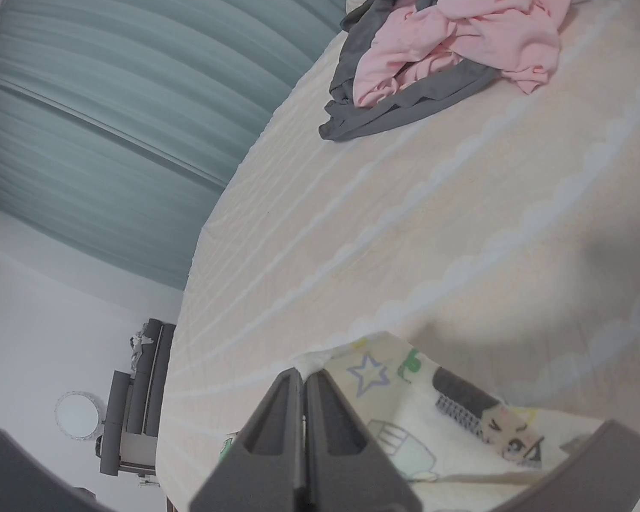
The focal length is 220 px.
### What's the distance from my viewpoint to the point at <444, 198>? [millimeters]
I'd say 154 mm.

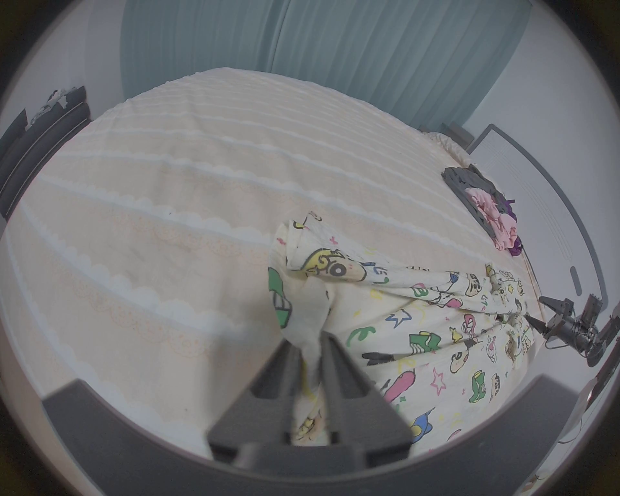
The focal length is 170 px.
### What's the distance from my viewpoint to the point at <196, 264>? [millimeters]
I'd say 114 mm.

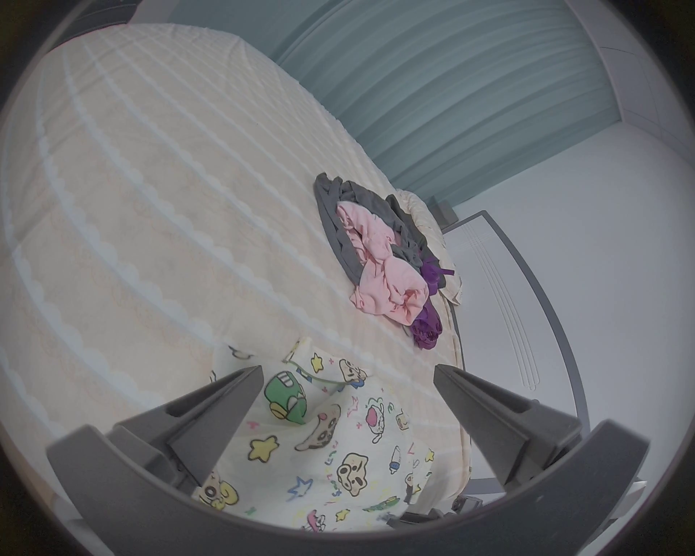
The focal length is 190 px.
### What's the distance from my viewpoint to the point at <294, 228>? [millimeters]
I'd say 286 mm.

